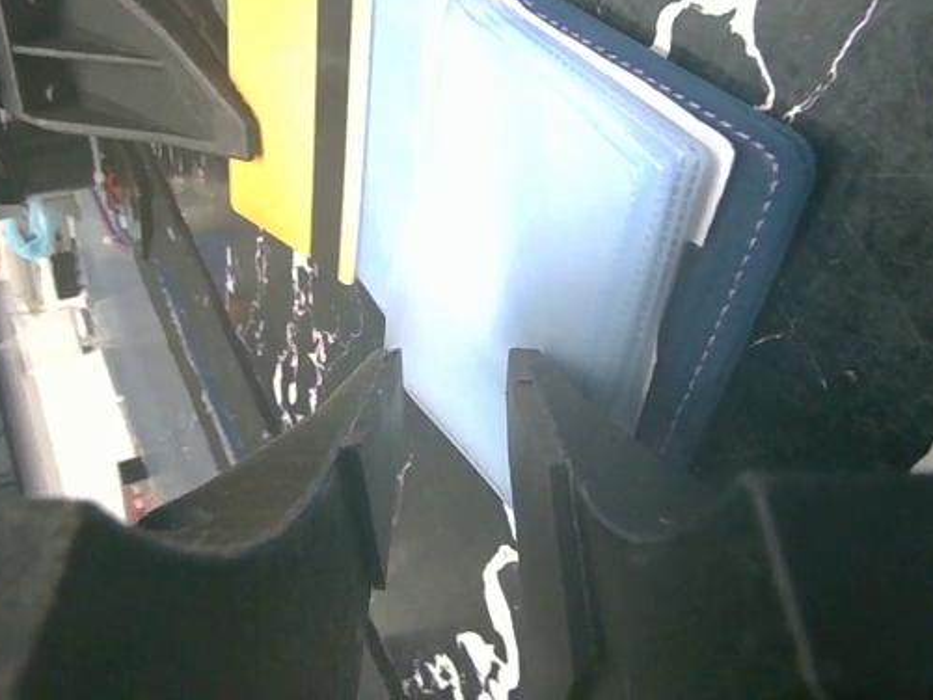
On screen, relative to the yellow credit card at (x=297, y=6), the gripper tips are lower.
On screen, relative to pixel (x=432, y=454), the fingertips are higher.
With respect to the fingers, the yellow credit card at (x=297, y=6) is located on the left.
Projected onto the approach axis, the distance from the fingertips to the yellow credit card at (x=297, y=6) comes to 9.4 cm.
